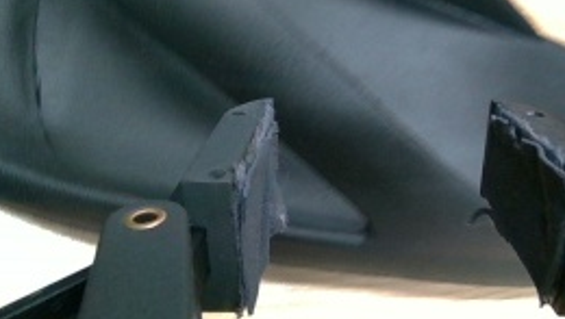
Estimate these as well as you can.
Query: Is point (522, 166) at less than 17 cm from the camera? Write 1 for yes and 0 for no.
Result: 1
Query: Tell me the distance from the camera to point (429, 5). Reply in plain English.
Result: The camera is separated from point (429, 5) by 19 cm.
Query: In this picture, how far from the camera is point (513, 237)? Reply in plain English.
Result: In camera coordinates, point (513, 237) has a depth of 9 cm.
